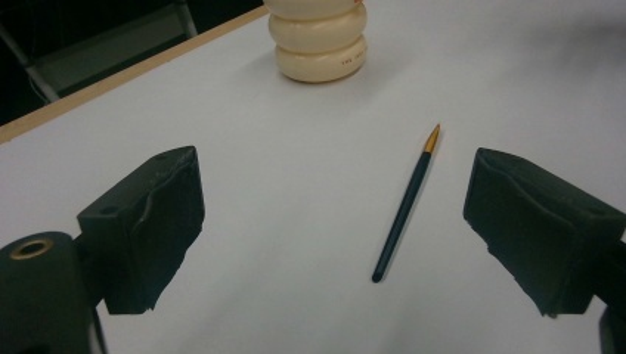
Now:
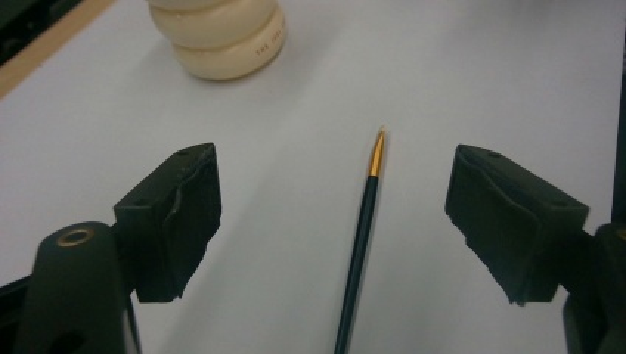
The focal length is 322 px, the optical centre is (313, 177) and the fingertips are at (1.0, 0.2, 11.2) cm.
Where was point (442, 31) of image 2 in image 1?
[499, 68]
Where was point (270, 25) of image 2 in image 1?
[357, 46]
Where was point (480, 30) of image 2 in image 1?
[533, 71]
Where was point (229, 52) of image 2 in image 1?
[320, 59]
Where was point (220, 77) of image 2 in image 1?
[307, 79]
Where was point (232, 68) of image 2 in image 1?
[319, 72]
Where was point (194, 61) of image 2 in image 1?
[290, 63]
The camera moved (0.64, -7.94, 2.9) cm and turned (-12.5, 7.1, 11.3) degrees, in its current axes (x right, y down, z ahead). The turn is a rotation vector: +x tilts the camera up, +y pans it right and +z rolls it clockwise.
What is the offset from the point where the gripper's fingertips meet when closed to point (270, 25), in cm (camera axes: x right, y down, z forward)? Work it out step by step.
Match in image 1: (357, 46)
Lens distortion: small
With the camera's turn undone = (357, 46) rotated by (12.5, -7.1, -11.3) degrees = (283, -47)
Shift in y = -47 - 25 = -72 px
Pixels from centre = -47 - 177 = -224 px
Depth = (focal length * move down - pixels from centre * move ahead) / shift = (322 * (-7.94) - (-224) * 2.9) / (-72) = (-2556.68 - (-649.6)) / (-72) = -1907.08 / (-72) = 26.5 cm
Right of the camera = (x - centre x) * depth / focal length = (270 - 313) * 26.5 / 322 = -3.5 cm
Down from the camera = (y - centre y) * depth / focal length = (25 - 177) * 26.5 / 322 = -12.5 cm
Offset = (right, down, depth) - fingertips = (-3.5, -12.5, 26.5) - (1.0, 0.2, 11.2) = (-4.5, -12.7, 15.3) cm
If I closed now, would that point be between the fingertips? no
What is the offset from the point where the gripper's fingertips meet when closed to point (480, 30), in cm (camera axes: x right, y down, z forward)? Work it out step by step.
Match in image 1: (533, 71)
Lens distortion: small
With the camera's turn undone = (533, 71) rotated by (12.5, -7.1, -11.3) degrees = (468, -43)
Shift in y = -43 - 30 = -73 px
Pixels from centre = -43 - 177 = -220 px
Depth = (focal length * move down - pixels from centre * move ahead) / shift = (322 * (-7.94) - (-220) * 2.9) / (-73) = (-2556.68 - (-638)) / (-73) = -1918.68 / (-73) = 26.3 cm
Right of the camera ≈ 13.8 cm
Down from the camera ≈ -12.2 cm
Offset = (right, down, depth) - fingertips = (13.8, -12.2, 26.3) - (1.0, 0.2, 11.2) = (12.8, -12.4, 15.1) cm
If I closed now, would that point be between the fingertips? no
